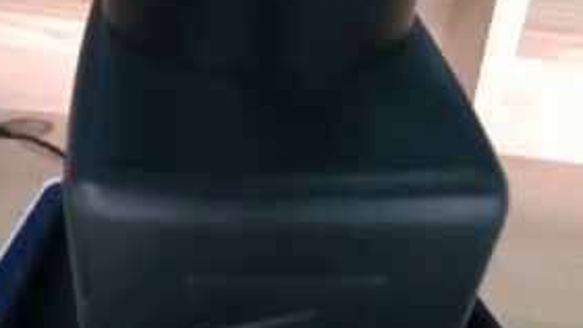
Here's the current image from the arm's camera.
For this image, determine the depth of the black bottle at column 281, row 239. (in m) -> 0.058
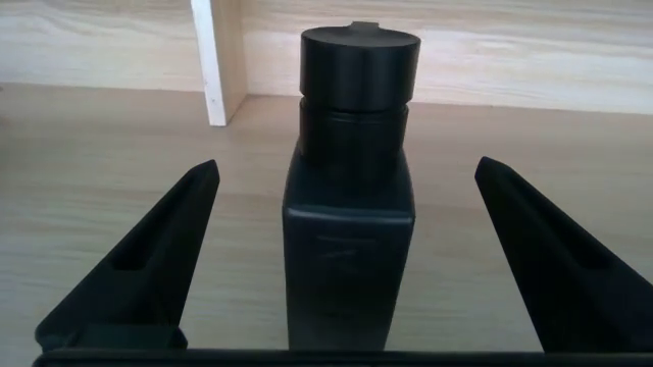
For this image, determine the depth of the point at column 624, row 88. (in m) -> 0.404
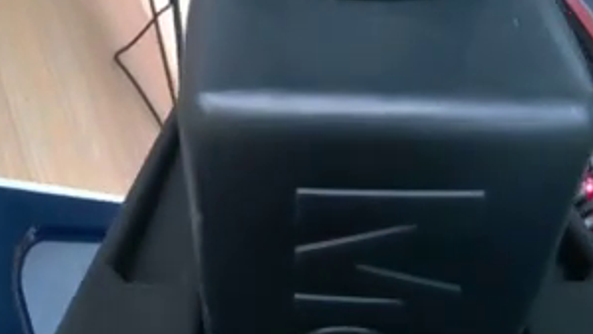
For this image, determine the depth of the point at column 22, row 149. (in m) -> 0.266
